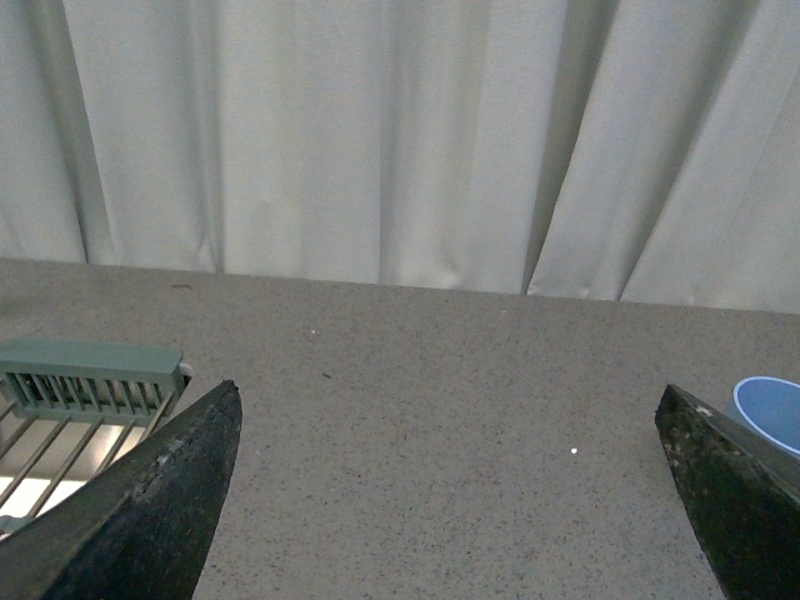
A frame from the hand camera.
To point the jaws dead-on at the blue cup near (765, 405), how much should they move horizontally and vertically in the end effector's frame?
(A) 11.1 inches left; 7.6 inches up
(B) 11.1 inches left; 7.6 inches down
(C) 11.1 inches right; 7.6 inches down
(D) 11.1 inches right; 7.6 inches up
(C)
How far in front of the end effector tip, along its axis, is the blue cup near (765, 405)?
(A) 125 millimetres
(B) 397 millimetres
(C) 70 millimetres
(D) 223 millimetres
(D)
